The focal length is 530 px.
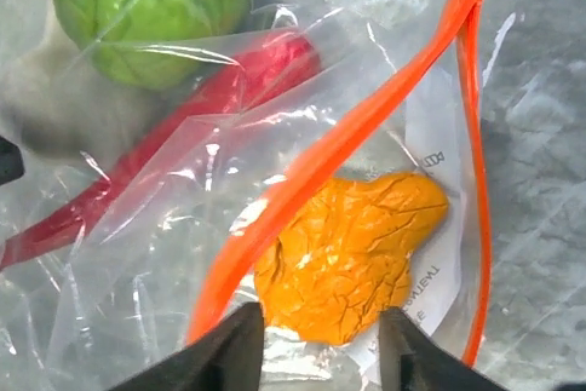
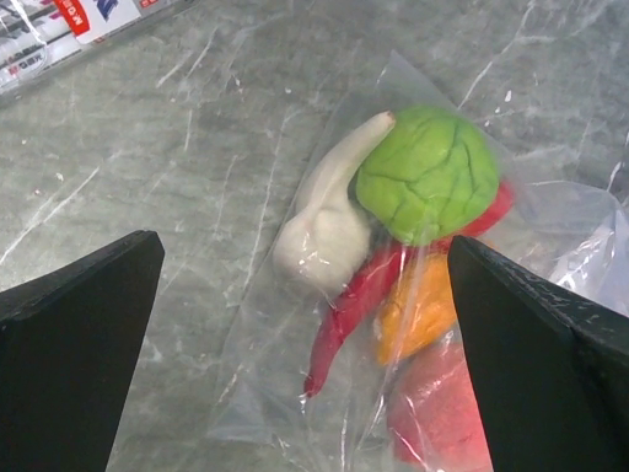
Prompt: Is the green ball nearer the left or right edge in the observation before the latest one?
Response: left

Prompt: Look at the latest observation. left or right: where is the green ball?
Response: right

